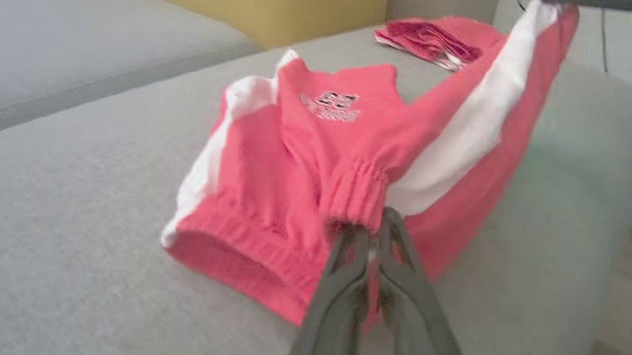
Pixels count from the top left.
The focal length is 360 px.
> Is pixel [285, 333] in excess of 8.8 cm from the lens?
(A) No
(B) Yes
B
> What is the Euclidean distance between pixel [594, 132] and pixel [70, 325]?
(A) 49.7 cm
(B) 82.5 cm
A
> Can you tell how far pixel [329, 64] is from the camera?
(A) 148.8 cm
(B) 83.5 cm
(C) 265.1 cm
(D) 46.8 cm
D
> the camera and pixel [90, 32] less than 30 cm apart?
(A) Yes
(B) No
B
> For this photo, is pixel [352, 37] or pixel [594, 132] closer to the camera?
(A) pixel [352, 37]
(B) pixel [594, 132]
B
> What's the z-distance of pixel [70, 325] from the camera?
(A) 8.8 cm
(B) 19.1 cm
B
